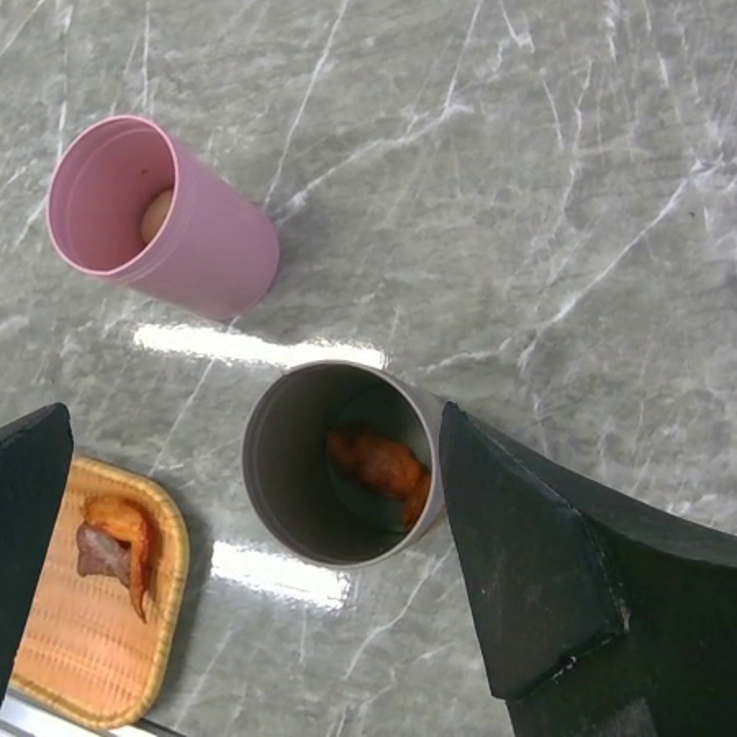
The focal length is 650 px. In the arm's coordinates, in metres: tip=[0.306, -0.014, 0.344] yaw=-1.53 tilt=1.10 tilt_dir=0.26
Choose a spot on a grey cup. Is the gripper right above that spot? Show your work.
Grey cup: at (321, 516)
Where the gripper would land: (459, 447)
Gap right in the picture ≈ -0.081 m
Gap up in the picture ≈ -0.045 m
Picture right, in the arm's axes = (cos(yaw), sin(yaw)) = (cos(-1.53), sin(-1.53)) = (0.041, -0.999)
Picture up, in the arm's axes = (-sin(yaw), cos(yaw)) = (0.999, 0.041)
Move = gap right × picture right + gap up × picture up = -0.081 × (0.041, -0.999) + (-0.045) × (0.999, 0.041) = (-0.048, 0.079) m
New position = tip + move = (0.306, -0.014) + (-0.048, 0.079) = (0.258, 0.065) m
Length of the move = √((-0.048)² + 0.079²) = 0.092 m
Lined up (within 0.02 m)? 0.092 ≥ 0.02, so no
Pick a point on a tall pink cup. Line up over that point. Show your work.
Tall pink cup: at (208, 262)
Where the gripper would land: (459, 447)
Gap right in the picture ≈ -0.149 m
Gap up in the picture ≈ 0.124 m
Picture right, in the arm's axes = (cos(yaw), sin(yaw)) = (cos(-1.53), sin(-1.53)) = (0.041, -0.999)
Picture up, in the arm's axes = (-sin(yaw), cos(yaw)) = (0.999, 0.041)
Move = gap right × picture right + gap up × picture up = -0.149 × (0.041, -0.999) + 0.124 × (0.999, 0.041) = (0.118, 0.154) m
New position = tip + move = (0.306, -0.014) + (0.118, 0.154) = (0.424, 0.140) m
Length of the move = √(0.118² + 0.154²) = 0.194 m
Lined up already (within 0.02 m)? 0.194 ≥ 0.02, so no
